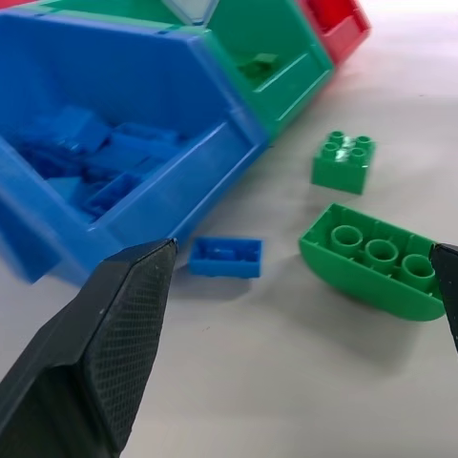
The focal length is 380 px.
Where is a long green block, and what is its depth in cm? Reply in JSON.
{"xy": [374, 272], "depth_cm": 14.8}
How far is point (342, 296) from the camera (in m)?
0.161
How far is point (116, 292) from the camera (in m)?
0.068
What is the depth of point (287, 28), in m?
0.274
